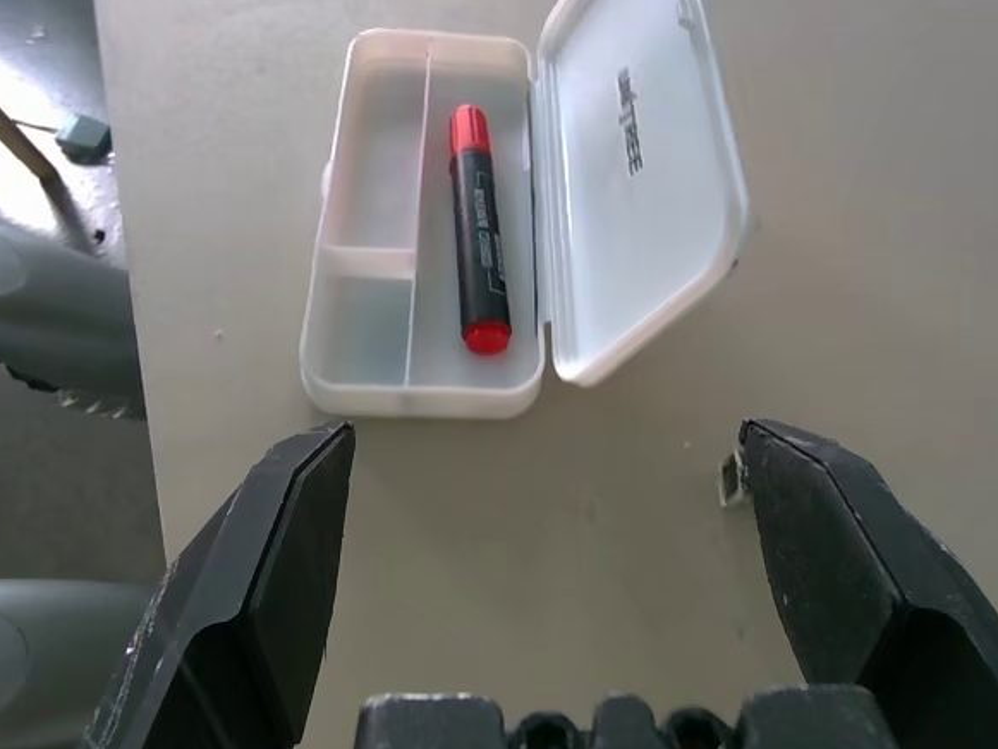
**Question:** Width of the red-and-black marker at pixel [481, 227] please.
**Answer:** 0.7 inches.

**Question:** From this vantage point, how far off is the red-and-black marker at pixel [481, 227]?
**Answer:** 10.6 inches.

